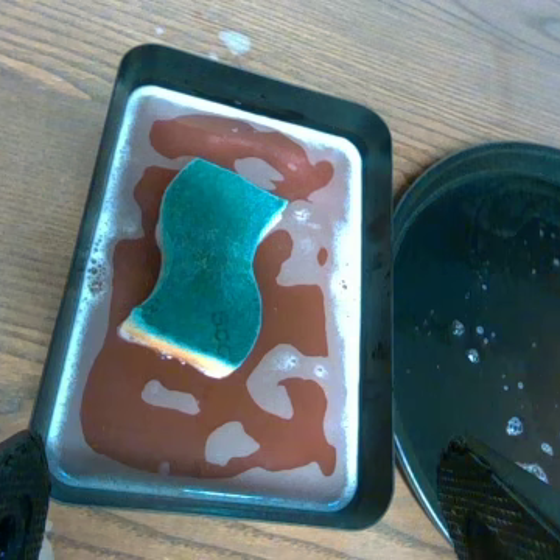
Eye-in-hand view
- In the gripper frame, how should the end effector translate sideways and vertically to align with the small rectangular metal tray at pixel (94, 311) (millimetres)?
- Left by 85 millimetres and down by 68 millimetres.
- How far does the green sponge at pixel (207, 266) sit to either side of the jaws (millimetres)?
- Left by 21 millimetres.
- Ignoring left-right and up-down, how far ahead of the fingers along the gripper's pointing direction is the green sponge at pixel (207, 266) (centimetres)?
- About 19.1 centimetres.
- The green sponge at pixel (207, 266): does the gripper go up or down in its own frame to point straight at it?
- Down.
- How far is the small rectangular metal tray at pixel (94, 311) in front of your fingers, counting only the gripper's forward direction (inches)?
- About 7.0 inches.
